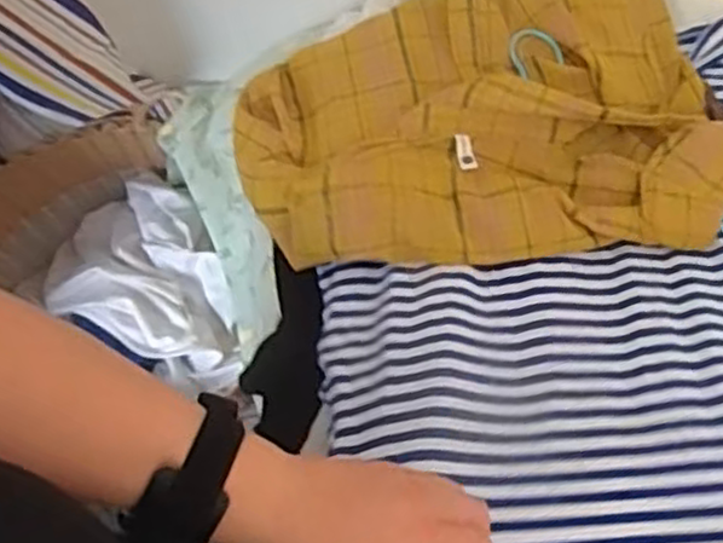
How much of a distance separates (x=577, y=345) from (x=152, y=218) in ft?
2.046

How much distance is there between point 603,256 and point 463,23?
0.887 ft

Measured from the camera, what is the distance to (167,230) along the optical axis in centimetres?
106.5

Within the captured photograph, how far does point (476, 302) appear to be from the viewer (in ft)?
2.268

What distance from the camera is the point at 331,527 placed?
0.400 metres

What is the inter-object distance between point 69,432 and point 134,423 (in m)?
0.027

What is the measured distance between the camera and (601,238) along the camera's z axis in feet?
2.351

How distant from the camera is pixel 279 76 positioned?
837 mm

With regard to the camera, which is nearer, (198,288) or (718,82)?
(718,82)

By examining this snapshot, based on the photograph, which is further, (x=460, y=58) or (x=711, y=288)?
(x=460, y=58)

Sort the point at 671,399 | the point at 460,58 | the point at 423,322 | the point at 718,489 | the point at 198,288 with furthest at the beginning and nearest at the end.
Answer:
the point at 198,288
the point at 460,58
the point at 423,322
the point at 671,399
the point at 718,489

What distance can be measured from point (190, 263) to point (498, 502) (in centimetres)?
60.6

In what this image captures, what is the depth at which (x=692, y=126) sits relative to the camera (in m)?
0.721

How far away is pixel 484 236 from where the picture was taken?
2.332 ft

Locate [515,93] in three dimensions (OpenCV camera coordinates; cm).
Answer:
(13.9, -16.0, 71.3)

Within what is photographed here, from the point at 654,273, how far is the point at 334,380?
0.296 meters

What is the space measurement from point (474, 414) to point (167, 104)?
0.594m

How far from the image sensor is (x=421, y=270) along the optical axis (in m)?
0.719

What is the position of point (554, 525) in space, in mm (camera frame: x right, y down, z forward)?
(127, 166, 530)

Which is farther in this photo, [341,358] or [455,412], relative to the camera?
[341,358]

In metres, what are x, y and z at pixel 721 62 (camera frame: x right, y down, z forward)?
(0.379, -0.221, 0.805)

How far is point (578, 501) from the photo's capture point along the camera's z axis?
54.4cm

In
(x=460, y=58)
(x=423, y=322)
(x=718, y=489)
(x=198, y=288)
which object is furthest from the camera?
(x=198, y=288)
